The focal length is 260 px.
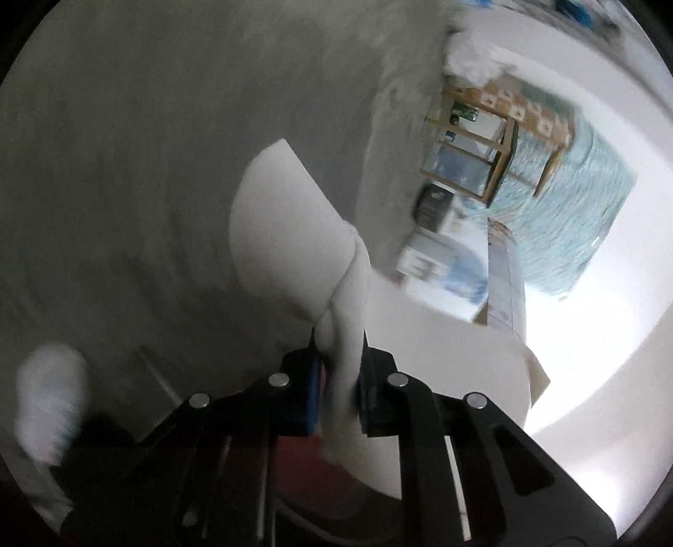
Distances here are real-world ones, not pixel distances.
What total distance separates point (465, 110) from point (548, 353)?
7.215ft

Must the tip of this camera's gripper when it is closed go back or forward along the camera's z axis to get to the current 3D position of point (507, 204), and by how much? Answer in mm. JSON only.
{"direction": "forward", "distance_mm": 1383}

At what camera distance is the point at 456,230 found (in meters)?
1.840

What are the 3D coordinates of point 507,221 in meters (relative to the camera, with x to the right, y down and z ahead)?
(1.230, -0.339, 1.569)

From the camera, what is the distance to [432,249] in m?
1.899

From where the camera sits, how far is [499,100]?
3.302ft

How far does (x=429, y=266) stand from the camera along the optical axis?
1861 mm

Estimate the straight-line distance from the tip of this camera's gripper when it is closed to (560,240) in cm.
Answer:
206.0

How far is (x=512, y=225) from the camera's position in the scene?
155.7cm

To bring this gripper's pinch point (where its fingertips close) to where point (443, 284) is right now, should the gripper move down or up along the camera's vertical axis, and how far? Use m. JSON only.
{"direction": "down", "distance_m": 0.092}

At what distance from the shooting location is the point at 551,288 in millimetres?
1548

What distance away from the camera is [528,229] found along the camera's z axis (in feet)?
4.915

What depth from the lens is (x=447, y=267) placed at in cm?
179.8

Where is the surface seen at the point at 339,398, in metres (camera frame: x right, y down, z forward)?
(0.001, 0.049, 0.089)

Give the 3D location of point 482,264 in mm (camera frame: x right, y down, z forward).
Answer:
(1148, -27, 1837)

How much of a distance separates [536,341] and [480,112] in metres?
1.959

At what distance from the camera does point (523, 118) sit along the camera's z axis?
102.3 centimetres

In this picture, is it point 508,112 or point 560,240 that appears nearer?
point 508,112

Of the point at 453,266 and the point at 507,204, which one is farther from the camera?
the point at 453,266

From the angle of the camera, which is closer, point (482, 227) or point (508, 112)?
point (508, 112)

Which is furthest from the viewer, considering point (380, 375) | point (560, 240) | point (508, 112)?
point (560, 240)

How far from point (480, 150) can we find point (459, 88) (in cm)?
39.1

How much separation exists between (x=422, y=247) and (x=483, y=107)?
1125 mm

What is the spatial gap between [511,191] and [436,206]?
2.145ft

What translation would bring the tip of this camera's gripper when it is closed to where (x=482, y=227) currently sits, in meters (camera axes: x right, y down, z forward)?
(1.077, -0.336, 1.575)

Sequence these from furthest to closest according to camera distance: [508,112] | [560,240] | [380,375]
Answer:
[560,240]
[508,112]
[380,375]

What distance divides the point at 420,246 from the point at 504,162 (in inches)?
42.03
